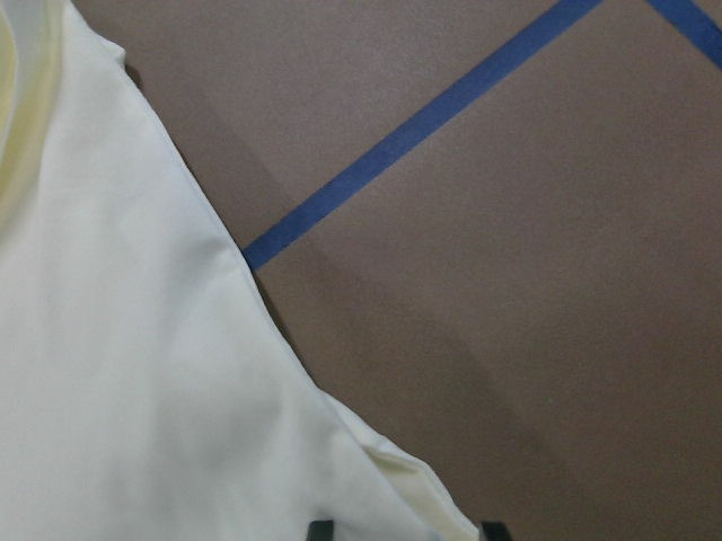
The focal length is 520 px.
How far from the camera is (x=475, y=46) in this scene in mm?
191

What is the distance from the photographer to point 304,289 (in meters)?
0.190

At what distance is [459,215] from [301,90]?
0.081m

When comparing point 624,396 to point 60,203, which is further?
point 60,203

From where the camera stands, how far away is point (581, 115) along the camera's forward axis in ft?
0.585

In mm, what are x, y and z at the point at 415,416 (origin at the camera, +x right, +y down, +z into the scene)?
(18, 49, 174)

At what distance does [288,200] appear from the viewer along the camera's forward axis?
7.79 inches

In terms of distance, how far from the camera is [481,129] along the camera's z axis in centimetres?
18.5

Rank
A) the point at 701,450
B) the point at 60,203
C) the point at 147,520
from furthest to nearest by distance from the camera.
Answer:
the point at 60,203, the point at 147,520, the point at 701,450

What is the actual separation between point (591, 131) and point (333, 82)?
9.6cm

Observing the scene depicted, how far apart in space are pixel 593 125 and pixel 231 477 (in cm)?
17.1

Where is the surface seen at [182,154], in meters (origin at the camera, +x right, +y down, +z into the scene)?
(-0.074, -0.046, 0.213)

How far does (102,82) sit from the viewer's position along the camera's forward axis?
0.210m

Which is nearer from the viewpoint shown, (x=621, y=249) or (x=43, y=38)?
(x=621, y=249)

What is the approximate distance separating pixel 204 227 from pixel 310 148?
0.163ft

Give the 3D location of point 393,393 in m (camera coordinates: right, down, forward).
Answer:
(0.010, 0.042, 0.177)

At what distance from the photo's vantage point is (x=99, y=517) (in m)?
0.184

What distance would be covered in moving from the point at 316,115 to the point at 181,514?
5.99 inches

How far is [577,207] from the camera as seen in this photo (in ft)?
0.569

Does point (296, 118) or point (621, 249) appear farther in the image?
point (296, 118)

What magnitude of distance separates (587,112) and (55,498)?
23.3 centimetres

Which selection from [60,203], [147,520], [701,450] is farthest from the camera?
[60,203]

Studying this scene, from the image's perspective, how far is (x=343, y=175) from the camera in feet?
0.636
